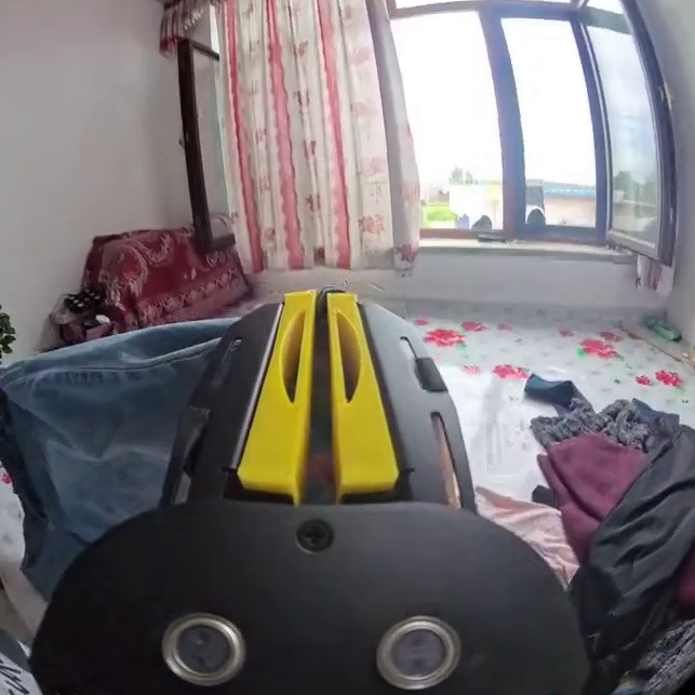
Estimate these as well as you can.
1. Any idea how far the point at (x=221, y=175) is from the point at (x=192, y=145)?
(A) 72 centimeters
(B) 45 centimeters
B
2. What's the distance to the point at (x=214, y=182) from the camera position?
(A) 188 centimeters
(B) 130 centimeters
A
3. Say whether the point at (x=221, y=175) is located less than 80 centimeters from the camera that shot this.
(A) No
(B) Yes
A
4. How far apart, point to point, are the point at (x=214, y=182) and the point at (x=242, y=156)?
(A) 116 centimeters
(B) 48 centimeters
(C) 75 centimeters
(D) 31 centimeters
D
